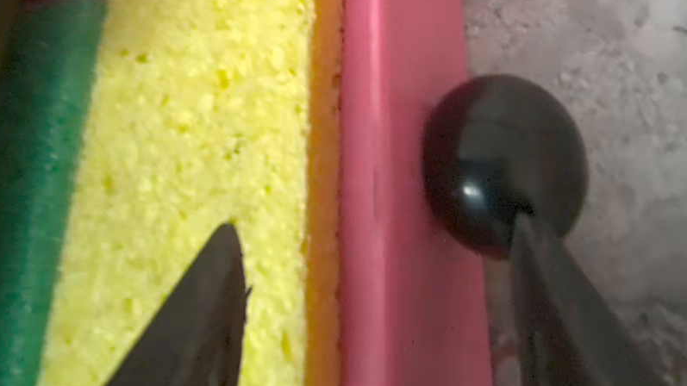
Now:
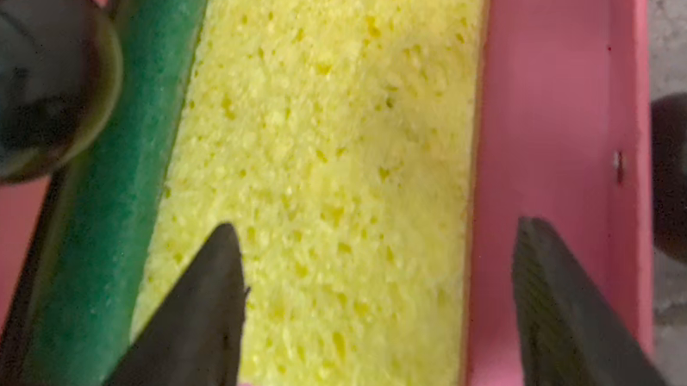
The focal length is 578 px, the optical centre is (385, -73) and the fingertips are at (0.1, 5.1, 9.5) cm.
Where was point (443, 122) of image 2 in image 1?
[281, 159]
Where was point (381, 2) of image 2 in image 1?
[228, 52]
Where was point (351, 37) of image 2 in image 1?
[205, 92]
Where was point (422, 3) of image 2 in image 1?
[262, 45]
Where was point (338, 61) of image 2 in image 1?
[194, 118]
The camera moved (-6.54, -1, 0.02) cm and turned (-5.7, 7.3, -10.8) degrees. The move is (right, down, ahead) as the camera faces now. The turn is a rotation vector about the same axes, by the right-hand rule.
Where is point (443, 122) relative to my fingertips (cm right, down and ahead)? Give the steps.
Match in image 1: (281, 159)
Lens distortion: small
Corrected for the turn = (281, 159) rotated by (5.7, -7.3, 10.8) degrees = (171, 72)
Shift in x = 171 - 443 = -272 px
Pixels from centre = 171 - 385 = -214 px
Depth = (focal length × move right - pixels from centre × move ahead) / shift = (578 × (-6.54) - (-214) × 0.02) / (-272) = (-3780.12 - (-4.28)) / (-272) = -3775.84 / (-272) = 13.9 cm
Right of the camera ≈ 1.4 cm
Down from the camera ≈ 4.4 cm
Offset = (right, down, depth) - fingertips = (1.4, 4.4, 13.9) - (0.1, 5.1, 9.5) = (1.3, -0.7, 4.4) cm
Is that point where the fingertips would close? no
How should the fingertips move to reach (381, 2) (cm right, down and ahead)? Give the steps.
Match in image 1: (228, 52)
Lens distortion: small
Corrected for the turn = (228, 52) rotated by (5.7, -7.3, 10.8) degrees = (133, -42)
Shift in x = 133 - 381 = -248 px
Pixels from centre = 133 - 385 = -252 px
Depth = (focal length × move right - pixels from centre × move ahead) / shift = (578 × (-6.54) - (-252) × 0.02) / (-248) = (-3780.12 - (-5.04)) / (-248) = -3775.08 / (-248) = 15.2 cm
Right of the camera ≈ -0.1 cm
Down from the camera ≈ 1.8 cm
Offset = (right, down, depth) - fingertips = (-0.1, 1.8, 15.2) - (0.1, 5.1, 9.5) = (-0.2, -3.3, 5.7) cm
Is that point where the fingertips would close? no
